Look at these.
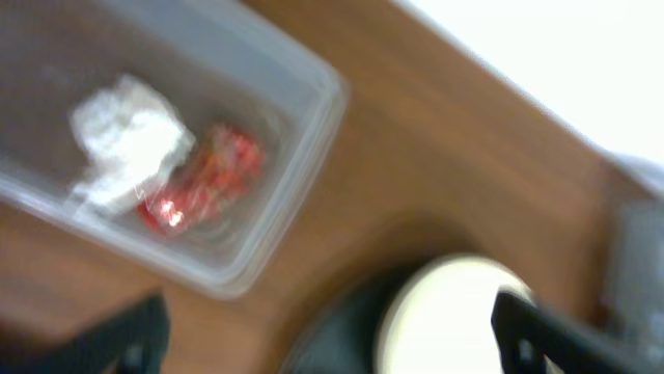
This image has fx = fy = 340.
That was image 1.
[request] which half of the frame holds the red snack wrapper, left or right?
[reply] left
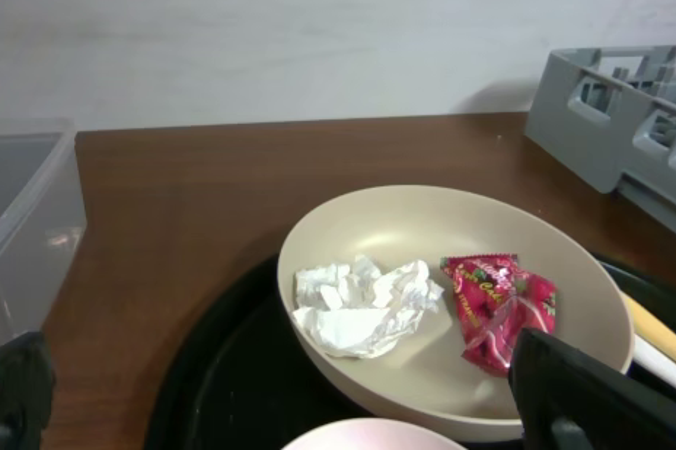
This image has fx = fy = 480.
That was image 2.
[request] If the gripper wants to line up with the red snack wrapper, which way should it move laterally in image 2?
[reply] right
